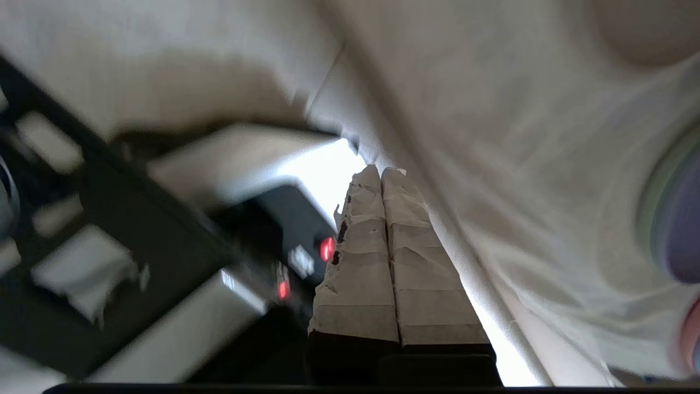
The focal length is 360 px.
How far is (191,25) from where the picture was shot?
1.946 feet

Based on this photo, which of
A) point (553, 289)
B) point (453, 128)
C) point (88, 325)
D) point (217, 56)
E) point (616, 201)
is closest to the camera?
point (88, 325)

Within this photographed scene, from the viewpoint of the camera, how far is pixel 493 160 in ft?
1.271

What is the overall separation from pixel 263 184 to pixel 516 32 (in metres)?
0.338

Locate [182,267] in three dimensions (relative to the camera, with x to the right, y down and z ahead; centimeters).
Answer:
(-12.7, 5.0, 26.9)

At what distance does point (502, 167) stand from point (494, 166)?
0.64 inches

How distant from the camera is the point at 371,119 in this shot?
73.5 centimetres

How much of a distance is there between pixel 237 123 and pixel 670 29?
1.462 ft

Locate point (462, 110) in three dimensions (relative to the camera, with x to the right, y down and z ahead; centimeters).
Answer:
(11.9, -9.7, 38.1)

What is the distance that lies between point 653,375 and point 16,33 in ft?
3.725

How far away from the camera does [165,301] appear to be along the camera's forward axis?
27.4cm

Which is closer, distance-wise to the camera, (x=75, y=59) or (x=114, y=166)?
(x=114, y=166)

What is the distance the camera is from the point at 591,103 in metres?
0.296

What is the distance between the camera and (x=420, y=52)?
365mm

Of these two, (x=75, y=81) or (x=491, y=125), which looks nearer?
(x=491, y=125)

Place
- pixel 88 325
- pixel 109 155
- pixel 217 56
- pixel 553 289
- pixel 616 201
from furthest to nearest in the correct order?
pixel 217 56 → pixel 553 289 → pixel 616 201 → pixel 88 325 → pixel 109 155

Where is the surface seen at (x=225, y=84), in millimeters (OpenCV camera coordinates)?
(-225, -211, 639)

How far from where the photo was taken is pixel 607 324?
0.518m

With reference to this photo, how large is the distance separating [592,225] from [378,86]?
1.385 feet

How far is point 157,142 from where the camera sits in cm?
45.1

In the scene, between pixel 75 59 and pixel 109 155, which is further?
pixel 75 59

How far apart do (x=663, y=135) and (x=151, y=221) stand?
439 millimetres

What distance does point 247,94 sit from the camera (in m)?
0.656
